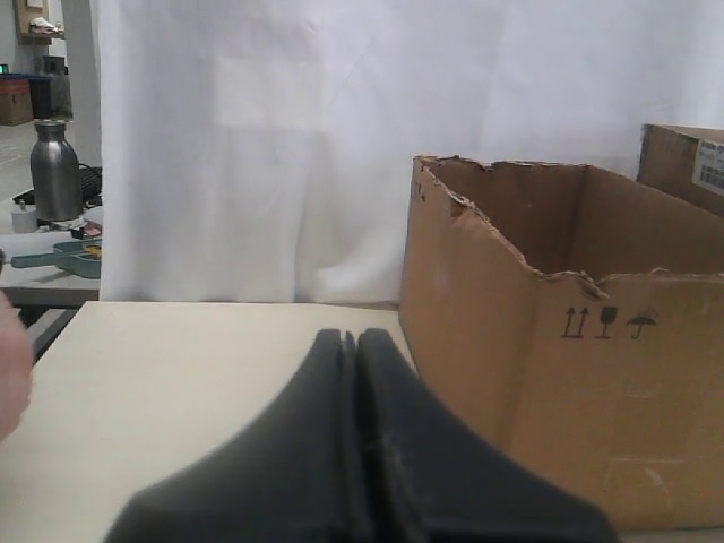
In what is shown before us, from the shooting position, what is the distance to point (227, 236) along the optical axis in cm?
64.3

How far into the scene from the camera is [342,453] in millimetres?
71

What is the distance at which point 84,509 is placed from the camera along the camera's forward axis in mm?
380

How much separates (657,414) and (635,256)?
8.95 inches

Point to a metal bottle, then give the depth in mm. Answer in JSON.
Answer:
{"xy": [55, 170], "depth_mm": 943}

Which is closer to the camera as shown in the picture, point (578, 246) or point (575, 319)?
point (575, 319)

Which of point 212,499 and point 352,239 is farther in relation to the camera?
point 352,239

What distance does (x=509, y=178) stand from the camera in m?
0.612

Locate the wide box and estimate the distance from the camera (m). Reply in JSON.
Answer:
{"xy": [588, 396], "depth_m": 0.329}

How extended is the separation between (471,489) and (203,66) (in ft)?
1.912

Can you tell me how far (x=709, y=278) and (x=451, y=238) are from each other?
181mm

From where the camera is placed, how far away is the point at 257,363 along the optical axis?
0.557 meters

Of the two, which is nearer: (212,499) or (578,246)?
(212,499)

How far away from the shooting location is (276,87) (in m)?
0.587

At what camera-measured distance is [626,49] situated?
0.605 metres

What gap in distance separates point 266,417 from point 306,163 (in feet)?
1.804

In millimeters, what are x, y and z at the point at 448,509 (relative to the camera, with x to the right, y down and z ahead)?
(9, 26, 55)

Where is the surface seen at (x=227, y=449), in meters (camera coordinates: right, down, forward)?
(-0.016, 0.025, 0.069)

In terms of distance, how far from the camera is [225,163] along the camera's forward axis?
2.005 ft
